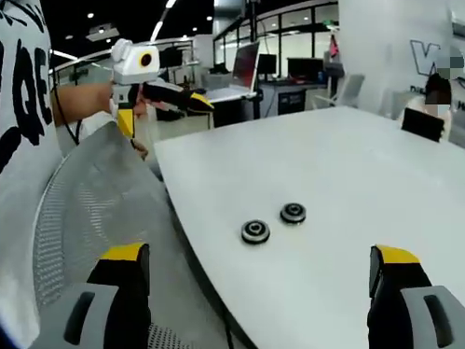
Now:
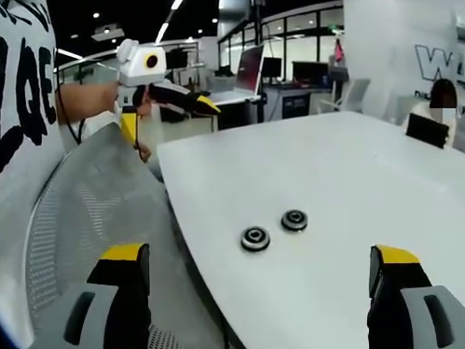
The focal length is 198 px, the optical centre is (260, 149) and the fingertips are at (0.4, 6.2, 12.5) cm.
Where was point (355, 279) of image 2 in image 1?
[355, 273]
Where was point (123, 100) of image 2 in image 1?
[118, 97]
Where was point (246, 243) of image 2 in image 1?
[246, 236]
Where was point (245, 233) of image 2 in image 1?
[245, 226]
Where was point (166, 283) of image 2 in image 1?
[167, 280]
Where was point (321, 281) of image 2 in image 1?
[320, 272]
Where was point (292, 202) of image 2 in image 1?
[290, 195]
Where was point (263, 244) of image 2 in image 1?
[263, 236]
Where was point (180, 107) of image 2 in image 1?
[174, 105]
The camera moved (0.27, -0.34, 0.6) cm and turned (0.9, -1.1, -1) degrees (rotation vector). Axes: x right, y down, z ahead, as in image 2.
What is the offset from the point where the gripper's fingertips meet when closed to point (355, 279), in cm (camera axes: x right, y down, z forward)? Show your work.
Same point in image 1: (355, 273)
Lens distortion: too large to triangulate
Depth ≈ 20.8 cm
Right of the camera ≈ 13.2 cm
Down from the camera ≈ 17.9 cm
Offset = (right, down, depth) - fingertips = (13.2, 17.9, 20.8) - (0.4, 6.2, 12.5) = (12.8, 11.7, 8.3) cm
Is that point where the fingertips would close? no
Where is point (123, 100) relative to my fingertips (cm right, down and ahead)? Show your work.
Same point in image 1: (118, 97)
Lens distortion: too large to triangulate
Depth ≈ 22.8 cm
Right of the camera ≈ -19.5 cm
Down from the camera ≈ -7.1 cm
Offset = (right, down, depth) - fingertips = (-19.5, -7.1, 22.8) - (0.4, 6.2, 12.5) = (-19.9, -13.3, 10.3) cm
Is that point where the fingertips would close? no
